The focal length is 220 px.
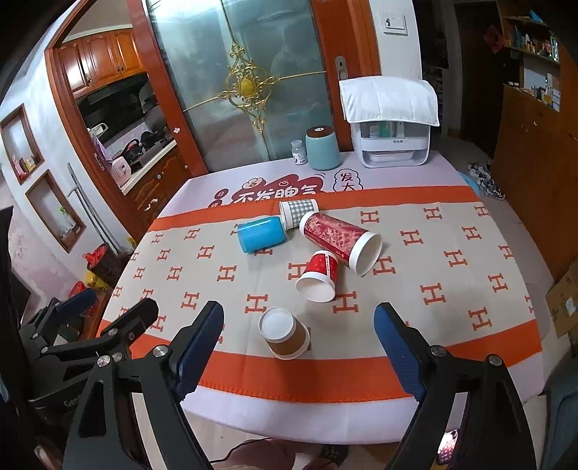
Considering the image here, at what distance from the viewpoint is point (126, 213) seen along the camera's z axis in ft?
4.01

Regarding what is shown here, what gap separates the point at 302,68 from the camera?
2.044 ft

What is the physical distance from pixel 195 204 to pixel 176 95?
509 millimetres

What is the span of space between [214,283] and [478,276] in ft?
2.00

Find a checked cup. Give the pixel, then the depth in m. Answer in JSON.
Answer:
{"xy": [298, 212], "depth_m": 0.528}

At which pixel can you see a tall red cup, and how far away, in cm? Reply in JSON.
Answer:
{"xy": [340, 242], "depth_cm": 41.7}

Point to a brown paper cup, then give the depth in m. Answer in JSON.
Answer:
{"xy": [285, 336], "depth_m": 0.303}

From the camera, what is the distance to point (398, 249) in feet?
1.51

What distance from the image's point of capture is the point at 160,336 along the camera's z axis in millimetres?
425

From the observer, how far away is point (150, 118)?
183.8 cm

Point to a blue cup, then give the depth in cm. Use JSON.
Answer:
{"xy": [261, 235], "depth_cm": 50.9}

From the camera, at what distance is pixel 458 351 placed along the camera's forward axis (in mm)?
284

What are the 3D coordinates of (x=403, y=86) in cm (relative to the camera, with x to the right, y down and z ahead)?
(31.8, -49.2, 48.4)

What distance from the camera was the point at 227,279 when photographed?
505 mm

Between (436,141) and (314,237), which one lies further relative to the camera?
(436,141)

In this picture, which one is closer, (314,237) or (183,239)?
(314,237)

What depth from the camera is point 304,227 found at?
0.49 meters

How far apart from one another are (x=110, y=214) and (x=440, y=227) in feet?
6.31

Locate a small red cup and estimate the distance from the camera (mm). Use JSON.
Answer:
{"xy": [320, 277], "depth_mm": 377}

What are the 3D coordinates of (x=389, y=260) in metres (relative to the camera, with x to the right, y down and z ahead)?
(0.195, 0.027, 0.448)

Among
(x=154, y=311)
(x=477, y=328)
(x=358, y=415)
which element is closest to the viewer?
(x=154, y=311)

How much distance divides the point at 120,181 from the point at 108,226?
1.203ft
